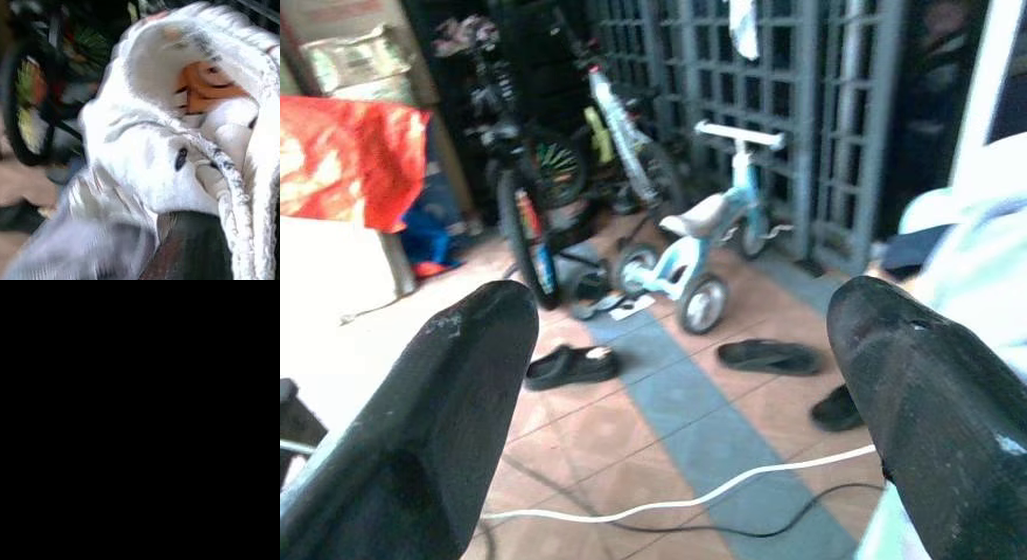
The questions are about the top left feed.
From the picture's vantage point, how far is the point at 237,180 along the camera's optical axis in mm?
64

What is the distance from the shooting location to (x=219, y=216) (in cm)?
6.4

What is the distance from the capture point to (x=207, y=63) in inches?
4.23

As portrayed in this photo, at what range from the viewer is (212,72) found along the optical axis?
0.106 m

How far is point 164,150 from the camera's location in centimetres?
7.8

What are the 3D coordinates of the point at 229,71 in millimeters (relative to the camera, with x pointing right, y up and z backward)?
(22, 17, -102)

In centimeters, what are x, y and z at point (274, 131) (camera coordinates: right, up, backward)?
(2.3, 0.1, -7.0)

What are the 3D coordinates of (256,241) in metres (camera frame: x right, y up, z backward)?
(0.017, -0.014, -0.059)

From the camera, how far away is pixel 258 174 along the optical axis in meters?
0.065

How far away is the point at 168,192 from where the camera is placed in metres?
0.072

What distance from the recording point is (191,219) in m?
0.066

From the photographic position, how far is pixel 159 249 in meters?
0.065
